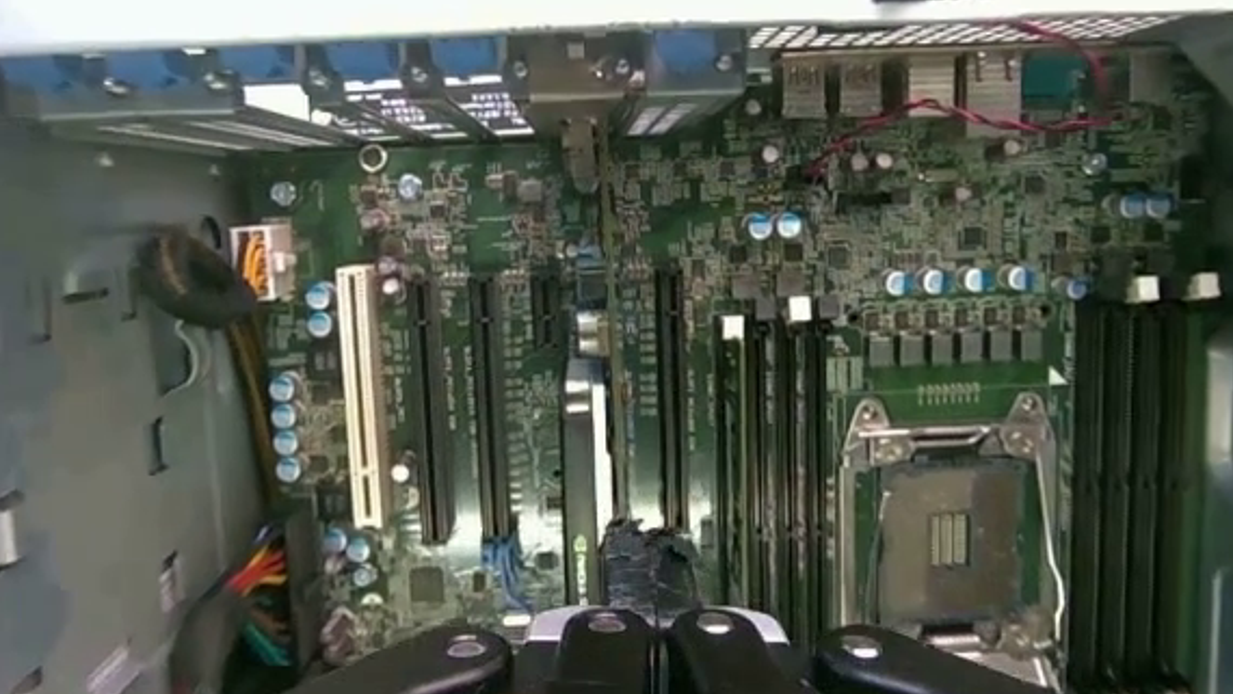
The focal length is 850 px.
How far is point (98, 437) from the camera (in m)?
0.203
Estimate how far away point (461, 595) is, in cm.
29.5
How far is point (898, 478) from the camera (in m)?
0.293
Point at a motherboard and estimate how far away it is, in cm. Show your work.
Position in the image: (766, 344)
Edges: (273, 424), (1076, 349)
Apparent size = √((1076 − 273)² + (424 − 349)²) = 806 px
Physical size ≈ 27.3 cm
Distance from the camera = focal length × physical size / apparent size = 850 × 27.3 / 806 = 28.8 cm
